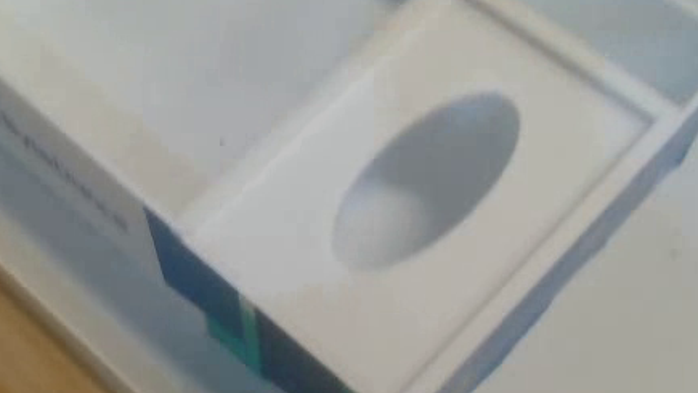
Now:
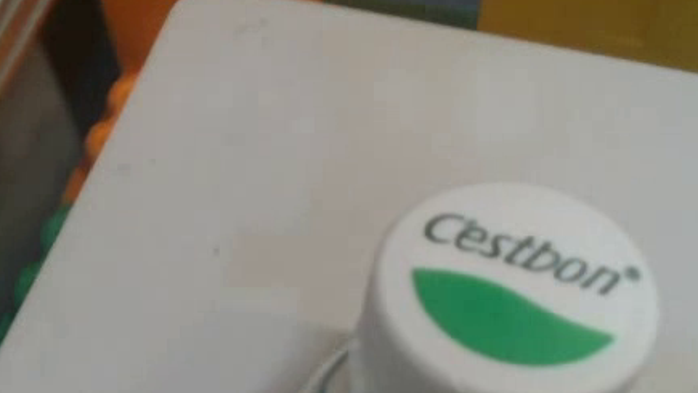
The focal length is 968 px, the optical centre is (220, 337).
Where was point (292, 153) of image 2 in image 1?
out of view
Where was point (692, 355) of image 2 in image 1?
out of view
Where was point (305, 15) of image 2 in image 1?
out of view
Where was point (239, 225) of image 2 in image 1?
out of view
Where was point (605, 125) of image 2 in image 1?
out of view
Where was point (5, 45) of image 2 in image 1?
out of view
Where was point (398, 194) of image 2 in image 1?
out of view
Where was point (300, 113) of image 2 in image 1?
out of view
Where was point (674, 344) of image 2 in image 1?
out of view
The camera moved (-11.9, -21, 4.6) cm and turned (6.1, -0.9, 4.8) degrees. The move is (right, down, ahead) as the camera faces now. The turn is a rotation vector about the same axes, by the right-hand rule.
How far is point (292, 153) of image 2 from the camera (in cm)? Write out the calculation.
Match in image 1: out of view, so can't triangulate
Estimated depth: about 56.1 cm
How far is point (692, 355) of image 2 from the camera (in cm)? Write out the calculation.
Match in image 1: out of view, so can't triangulate
Estimated depth: about 47.9 cm
